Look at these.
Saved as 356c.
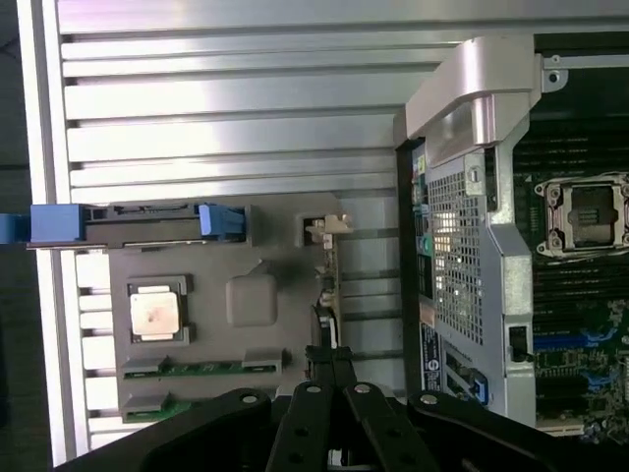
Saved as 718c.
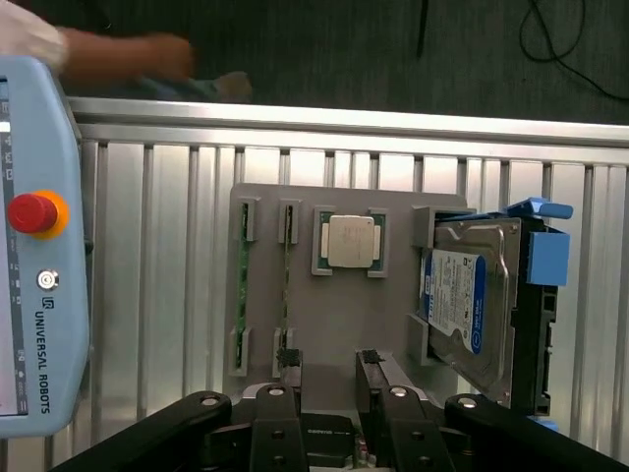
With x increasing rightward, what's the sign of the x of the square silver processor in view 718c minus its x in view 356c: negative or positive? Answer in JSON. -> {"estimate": "positive"}
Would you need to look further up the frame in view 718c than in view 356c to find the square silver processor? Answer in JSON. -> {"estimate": "yes"}
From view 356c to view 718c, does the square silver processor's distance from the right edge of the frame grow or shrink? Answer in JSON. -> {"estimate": "shrink"}
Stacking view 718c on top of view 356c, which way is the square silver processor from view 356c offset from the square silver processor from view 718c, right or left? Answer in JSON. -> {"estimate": "left"}
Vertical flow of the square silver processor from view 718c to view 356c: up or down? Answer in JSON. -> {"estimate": "down"}
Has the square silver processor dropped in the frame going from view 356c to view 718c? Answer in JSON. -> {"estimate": "no"}
